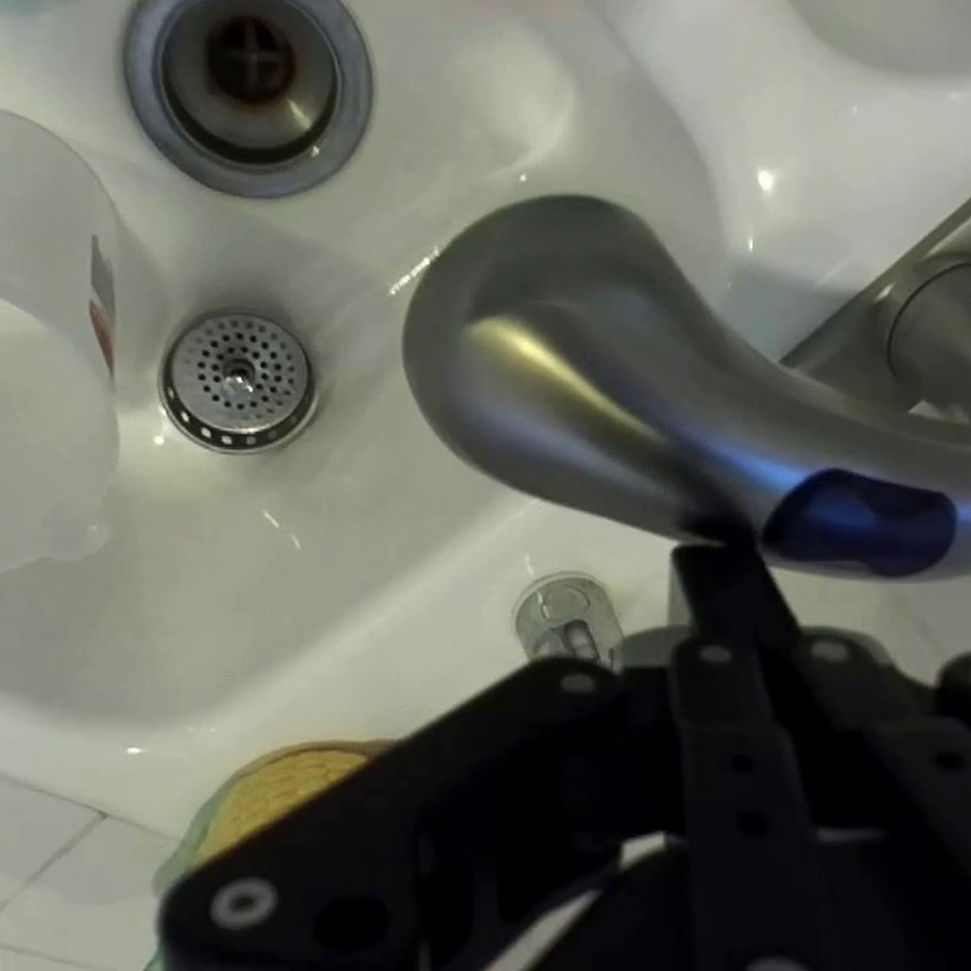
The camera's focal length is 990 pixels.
> Please work out how wide the metal strainer is.
8.0 cm
> How much distance separates the camera from the brushed grey-silver metal faucet?
15.8 cm
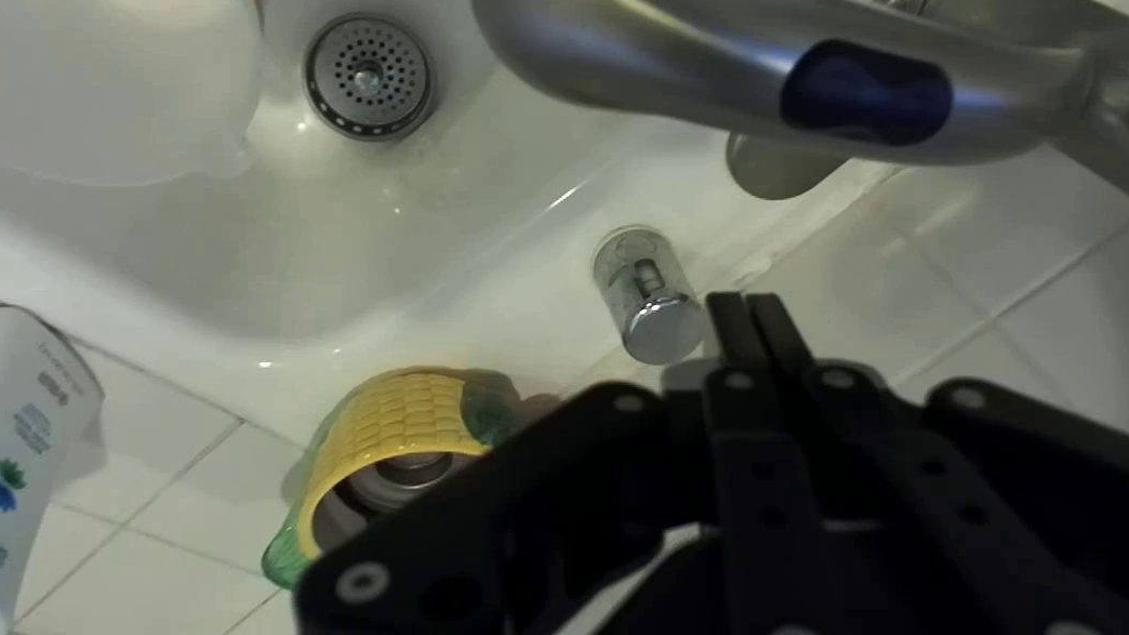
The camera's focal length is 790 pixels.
> How much distance separates the camera from the metal strainer?
52.0 cm
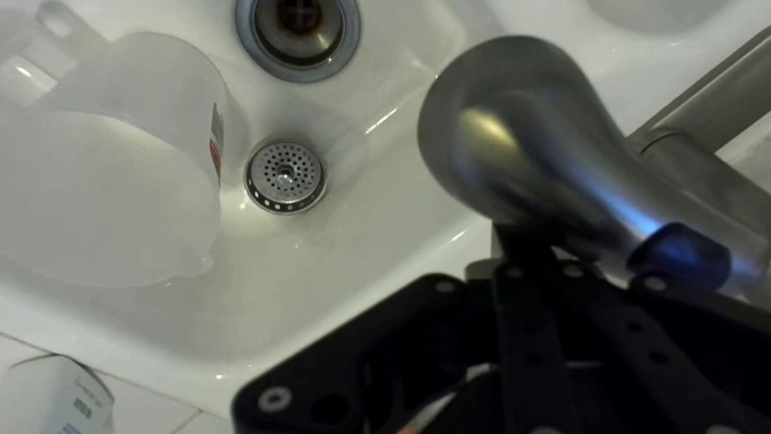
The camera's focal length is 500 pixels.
> How much distance separates the camera from the metal strainer?
52.8 cm
